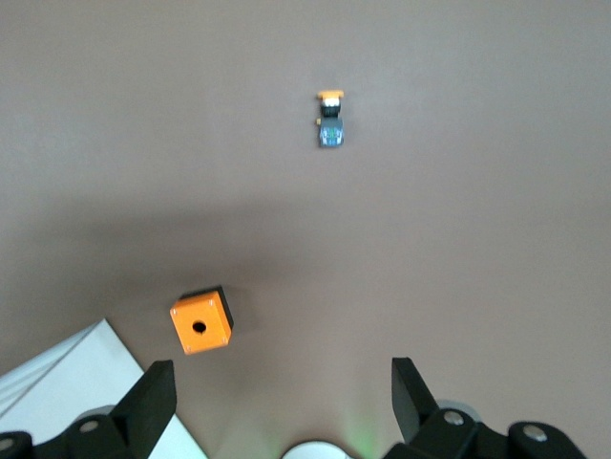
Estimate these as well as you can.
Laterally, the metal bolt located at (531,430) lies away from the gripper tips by 69 mm to the right.
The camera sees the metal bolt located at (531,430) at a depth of 97 mm.
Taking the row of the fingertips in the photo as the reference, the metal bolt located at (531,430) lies below it.
